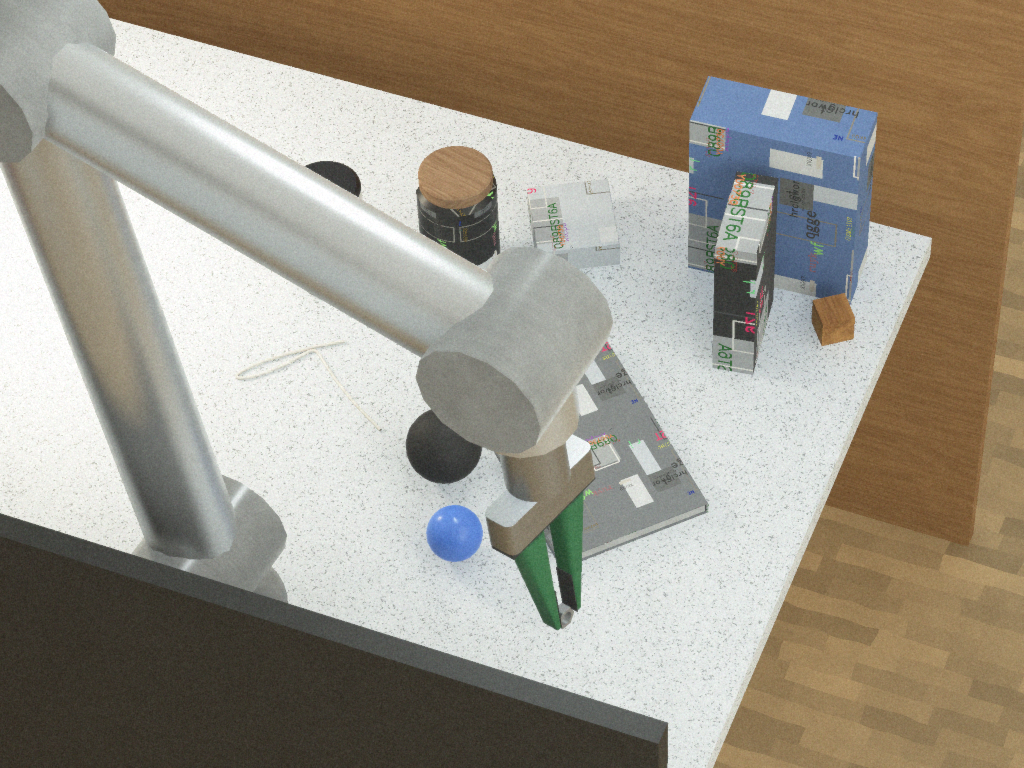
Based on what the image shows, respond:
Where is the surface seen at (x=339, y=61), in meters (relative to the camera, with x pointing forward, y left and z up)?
(3.656, 0.189, 0.354)

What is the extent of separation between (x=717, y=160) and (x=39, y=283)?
639 mm

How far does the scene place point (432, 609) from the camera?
281.6cm

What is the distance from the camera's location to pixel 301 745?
8.686 ft

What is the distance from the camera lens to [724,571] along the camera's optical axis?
2830mm

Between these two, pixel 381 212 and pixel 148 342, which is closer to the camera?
pixel 381 212

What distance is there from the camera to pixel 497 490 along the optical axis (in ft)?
9.49

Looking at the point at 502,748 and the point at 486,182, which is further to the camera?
the point at 486,182

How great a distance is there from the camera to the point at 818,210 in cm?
293.0

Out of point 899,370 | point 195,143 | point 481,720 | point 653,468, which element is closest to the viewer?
point 195,143

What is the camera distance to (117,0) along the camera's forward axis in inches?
146.60

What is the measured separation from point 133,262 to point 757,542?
659 millimetres

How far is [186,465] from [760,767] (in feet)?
4.13

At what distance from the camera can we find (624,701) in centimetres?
275.0

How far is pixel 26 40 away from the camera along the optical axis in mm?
2299

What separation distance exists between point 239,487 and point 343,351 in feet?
1.02

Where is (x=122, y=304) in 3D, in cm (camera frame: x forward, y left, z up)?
(247.7, 29.0, 5.9)
